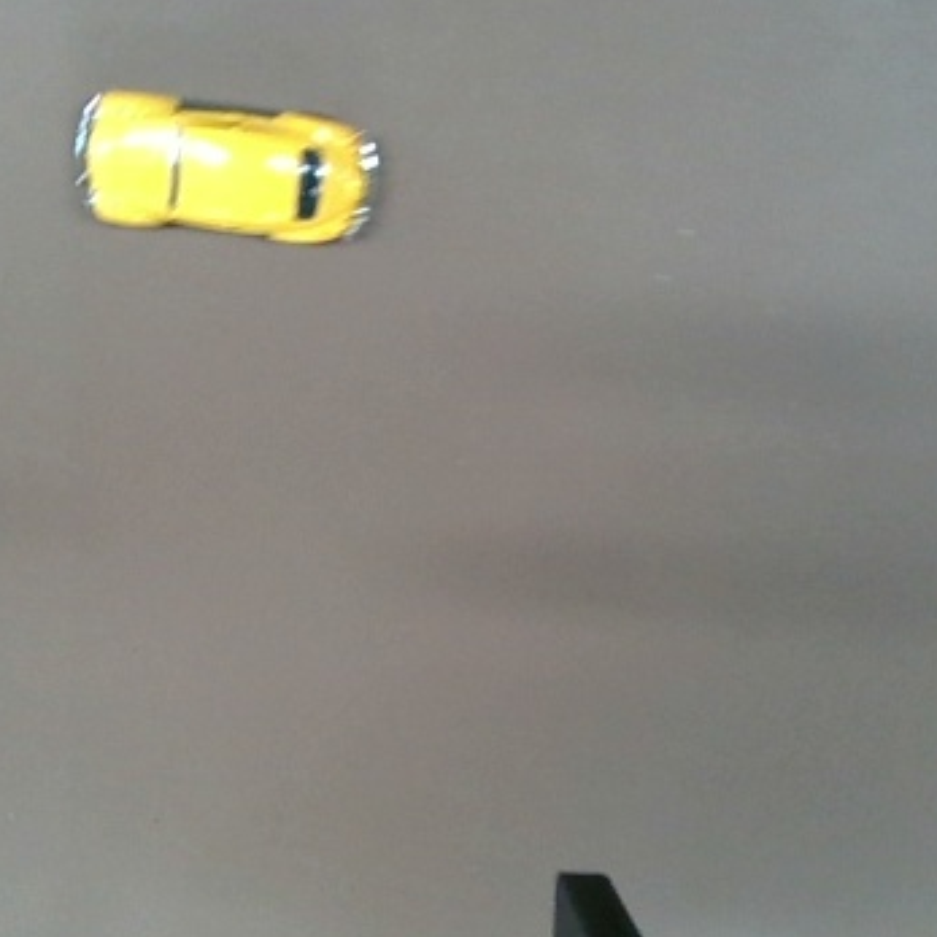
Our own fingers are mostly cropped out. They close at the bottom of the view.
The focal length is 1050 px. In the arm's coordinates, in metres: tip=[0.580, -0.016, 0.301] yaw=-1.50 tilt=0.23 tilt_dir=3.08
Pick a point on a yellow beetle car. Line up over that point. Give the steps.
Yellow beetle car: at (166, 160)
Spot straight below the gripper: (313, 418)
Error right in the image: about -0.051 m
Error up in the image: about 0.105 m
Image right, in the arm's axes = (cos(yaw), sin(yaw)) = (cos(-1.50), sin(-1.50)) = (0.071, -0.997)
Image up, in the arm's axes = (-sin(yaw), cos(yaw)) = (0.997, 0.071)
Move = error right * image right + error up * image up = -0.051 * (0.071, -0.997) + 0.105 * (0.997, 0.071) = (0.101, 0.058) m
Target = tip + move = (0.580, -0.016) + (0.101, 0.058) = (0.681, 0.042) m
Distance to move = sqrt(0.101^2 + 0.058^2) = 0.116 m
Already lined up (within 0.02 m)? 0.116 >= 0.02, so no
